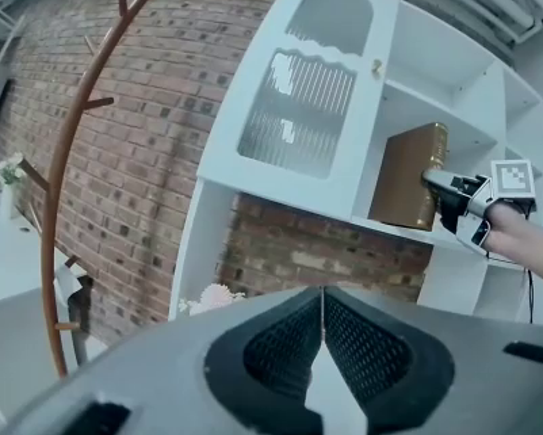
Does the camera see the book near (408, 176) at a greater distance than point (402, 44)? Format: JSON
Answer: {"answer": false}
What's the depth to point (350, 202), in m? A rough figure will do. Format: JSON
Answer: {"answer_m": 0.35}
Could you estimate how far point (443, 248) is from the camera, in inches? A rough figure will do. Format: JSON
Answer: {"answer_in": 20}
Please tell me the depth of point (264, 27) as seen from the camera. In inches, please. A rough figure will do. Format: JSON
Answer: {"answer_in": 13}
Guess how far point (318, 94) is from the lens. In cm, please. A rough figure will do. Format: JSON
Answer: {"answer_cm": 35}
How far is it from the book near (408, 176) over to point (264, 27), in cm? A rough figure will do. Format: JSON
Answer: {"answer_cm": 45}
